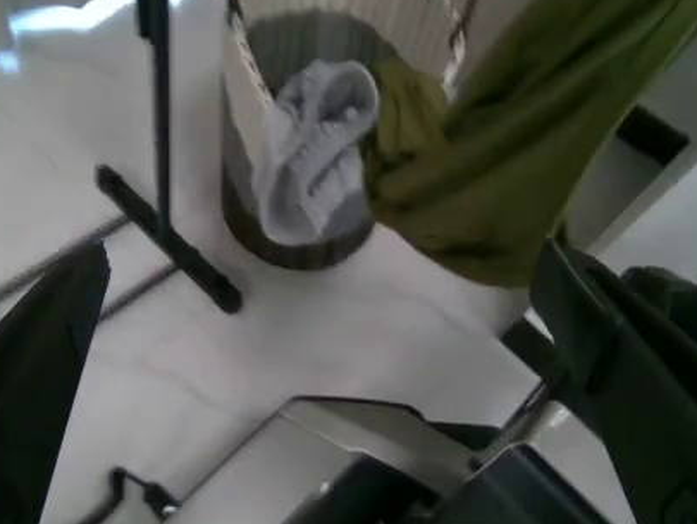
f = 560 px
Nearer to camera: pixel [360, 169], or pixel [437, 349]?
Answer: Pixel [360, 169]
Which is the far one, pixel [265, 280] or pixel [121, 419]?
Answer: Pixel [265, 280]
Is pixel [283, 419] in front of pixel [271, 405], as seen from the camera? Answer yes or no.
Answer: Yes
